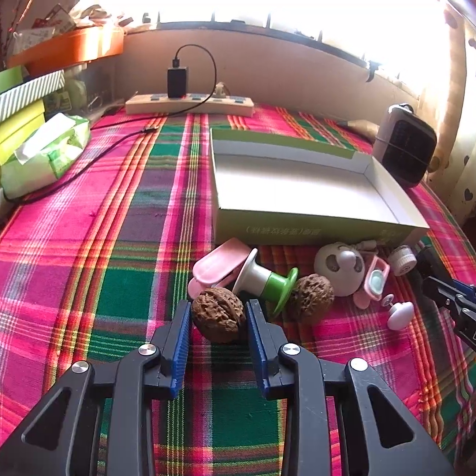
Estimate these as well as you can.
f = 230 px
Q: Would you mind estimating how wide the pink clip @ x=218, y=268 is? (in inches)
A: My estimate is 0.8 in.
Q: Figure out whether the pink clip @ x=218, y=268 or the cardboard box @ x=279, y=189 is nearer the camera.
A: The pink clip is nearer.
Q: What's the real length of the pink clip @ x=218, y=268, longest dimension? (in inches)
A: Approximately 1.9 in.
